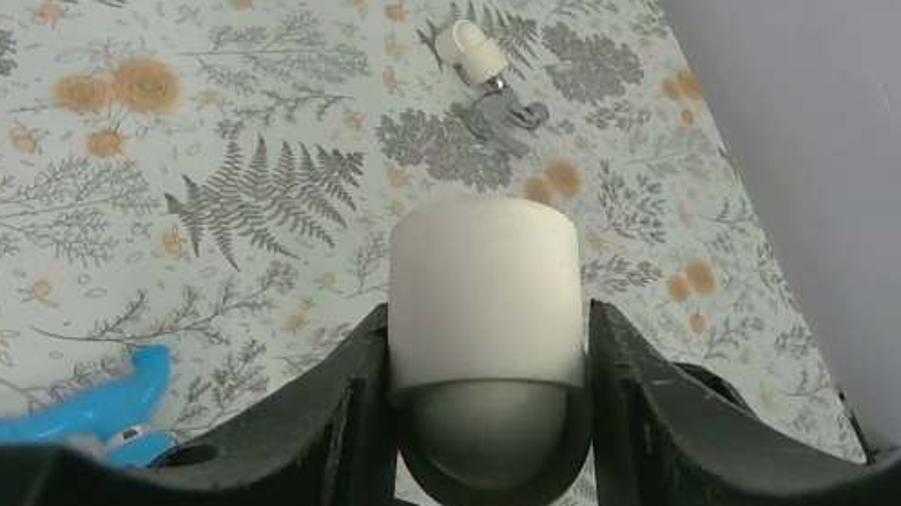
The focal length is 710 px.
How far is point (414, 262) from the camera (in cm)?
12.4
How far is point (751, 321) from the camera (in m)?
0.752
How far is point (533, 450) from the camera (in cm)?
12.0
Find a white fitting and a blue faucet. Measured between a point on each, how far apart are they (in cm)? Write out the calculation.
White fitting: pixel (465, 46), depth ≈ 63.9 cm
Blue faucet: pixel (113, 410), depth ≈ 39.1 cm
Difference across the image ≈ 32.1 cm
Depth difference = 63.9 − 39.1 = 24.8 cm
Distance = √(difference across the image² + depth difference²) = √(32.1² + 24.8²) = 40.6 cm
